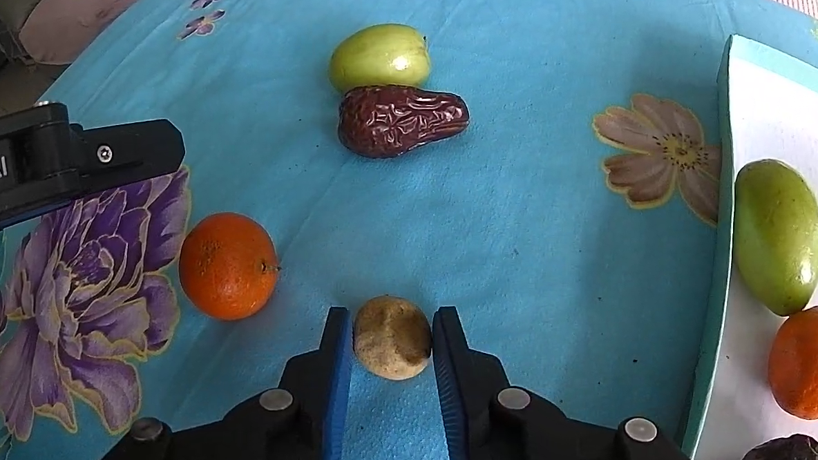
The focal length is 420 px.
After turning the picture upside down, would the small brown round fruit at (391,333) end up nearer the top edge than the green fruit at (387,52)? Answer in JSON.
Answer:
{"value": "yes"}
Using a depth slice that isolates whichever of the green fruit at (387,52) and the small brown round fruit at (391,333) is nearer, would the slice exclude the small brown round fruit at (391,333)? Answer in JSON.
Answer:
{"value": "no"}
